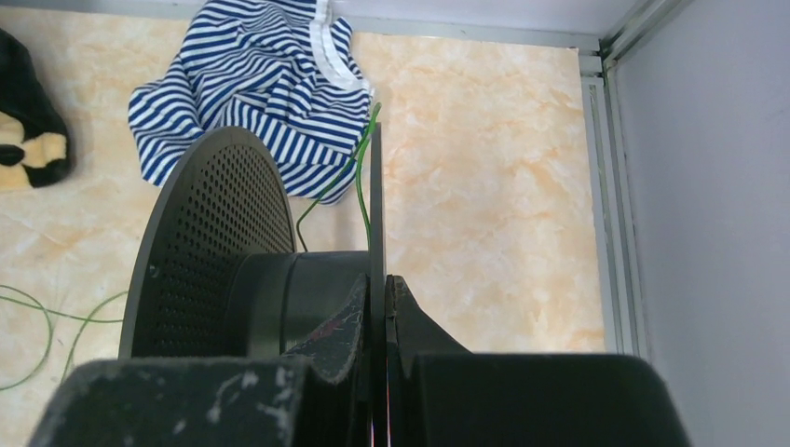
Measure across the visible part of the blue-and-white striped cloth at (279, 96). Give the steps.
Actual size ≈ 21.5 cm
Opposite edges: (150, 82), (370, 107)
Apparent size = sqrt((370 - 150)^2 + (107 - 82)^2) = 221 px
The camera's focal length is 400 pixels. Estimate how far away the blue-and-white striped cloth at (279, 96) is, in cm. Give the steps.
Distance = focal length * actual size / apparent size = 400 * 21.5 / 221 = 38.9 cm
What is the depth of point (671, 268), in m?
0.441
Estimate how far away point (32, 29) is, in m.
0.418
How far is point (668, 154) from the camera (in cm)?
44.7
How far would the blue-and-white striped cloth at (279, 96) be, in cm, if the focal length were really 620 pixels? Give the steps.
Distance = focal length * actual size / apparent size = 620 * 21.5 / 221 = 60.3 cm
